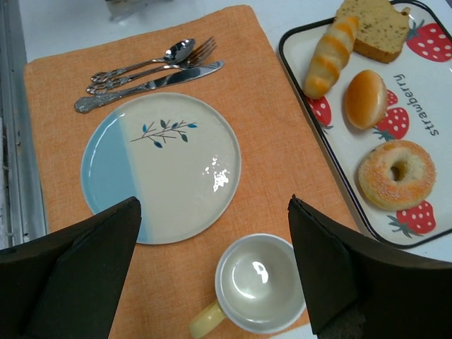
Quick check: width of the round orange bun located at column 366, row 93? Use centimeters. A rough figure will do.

6 cm.

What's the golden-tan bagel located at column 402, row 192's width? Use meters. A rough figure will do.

0.09 m.

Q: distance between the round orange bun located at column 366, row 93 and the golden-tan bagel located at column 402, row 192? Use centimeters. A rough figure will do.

14 cm.

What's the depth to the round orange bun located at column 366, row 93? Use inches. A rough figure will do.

14 in.

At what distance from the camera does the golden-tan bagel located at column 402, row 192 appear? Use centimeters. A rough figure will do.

33 cm.

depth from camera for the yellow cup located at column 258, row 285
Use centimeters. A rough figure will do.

32 cm.

